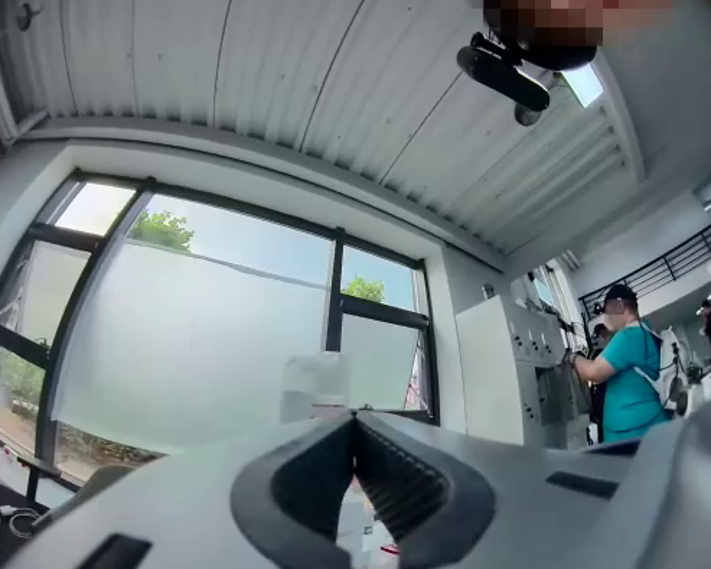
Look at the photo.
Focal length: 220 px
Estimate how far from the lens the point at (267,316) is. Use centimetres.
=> Roughly 132.1 centimetres from the viewpoint.
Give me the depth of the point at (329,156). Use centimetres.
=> Roughly 159.1 centimetres.
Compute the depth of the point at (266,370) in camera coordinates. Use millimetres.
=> I'd say 1166 millimetres.
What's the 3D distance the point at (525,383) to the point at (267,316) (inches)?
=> ~65.4 inches
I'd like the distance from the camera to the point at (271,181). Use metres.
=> 1.449 metres.
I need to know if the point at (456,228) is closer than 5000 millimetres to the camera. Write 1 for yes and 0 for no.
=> 1
